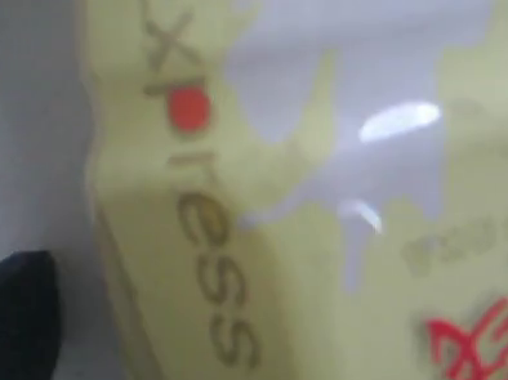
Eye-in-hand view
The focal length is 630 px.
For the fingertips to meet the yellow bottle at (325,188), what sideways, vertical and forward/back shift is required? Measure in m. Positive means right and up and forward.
(0.00, 0.05, -0.05)
